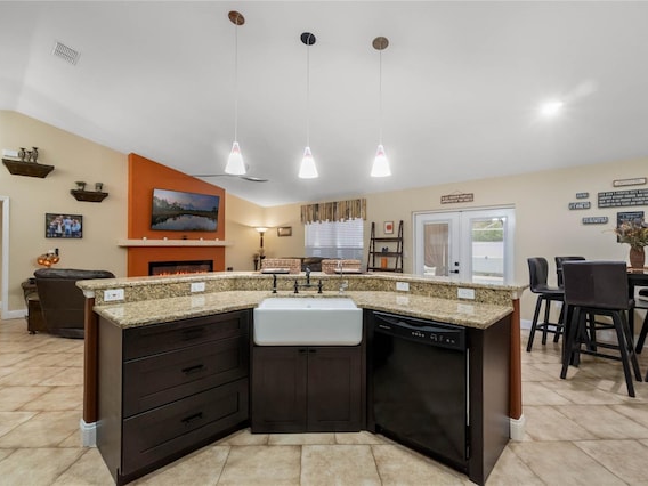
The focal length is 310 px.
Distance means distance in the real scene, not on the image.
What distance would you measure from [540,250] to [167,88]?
17.8 ft

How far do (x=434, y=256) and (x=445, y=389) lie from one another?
13.0 ft

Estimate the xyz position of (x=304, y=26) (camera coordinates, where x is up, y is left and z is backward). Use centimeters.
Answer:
(184, 17, -263)

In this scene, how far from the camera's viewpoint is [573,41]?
8.05ft

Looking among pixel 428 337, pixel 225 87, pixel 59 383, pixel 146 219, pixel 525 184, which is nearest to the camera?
pixel 428 337

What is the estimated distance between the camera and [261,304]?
2.22 metres

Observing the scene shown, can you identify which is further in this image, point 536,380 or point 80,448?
point 536,380

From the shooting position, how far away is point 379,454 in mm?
1898

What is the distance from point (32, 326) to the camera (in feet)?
13.9

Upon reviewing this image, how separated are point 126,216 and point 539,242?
716 cm

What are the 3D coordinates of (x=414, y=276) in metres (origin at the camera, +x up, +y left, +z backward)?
(-0.28, -0.76, -2.60)

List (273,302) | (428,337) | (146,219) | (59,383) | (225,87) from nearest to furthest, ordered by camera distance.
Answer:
(428,337) < (273,302) < (59,383) < (225,87) < (146,219)

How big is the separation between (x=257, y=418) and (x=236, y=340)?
0.55 metres

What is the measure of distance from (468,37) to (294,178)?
3.91 metres

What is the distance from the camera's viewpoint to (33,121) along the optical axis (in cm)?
520

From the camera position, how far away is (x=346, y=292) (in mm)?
2588

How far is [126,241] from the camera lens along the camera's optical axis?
19.2 ft

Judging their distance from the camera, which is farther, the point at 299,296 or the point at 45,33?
the point at 45,33

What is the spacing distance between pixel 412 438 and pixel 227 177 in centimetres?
589

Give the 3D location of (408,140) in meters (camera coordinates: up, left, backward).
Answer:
(1.38, -1.15, -4.19)

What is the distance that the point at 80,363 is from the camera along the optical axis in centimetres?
325

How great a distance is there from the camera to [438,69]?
9.44 ft
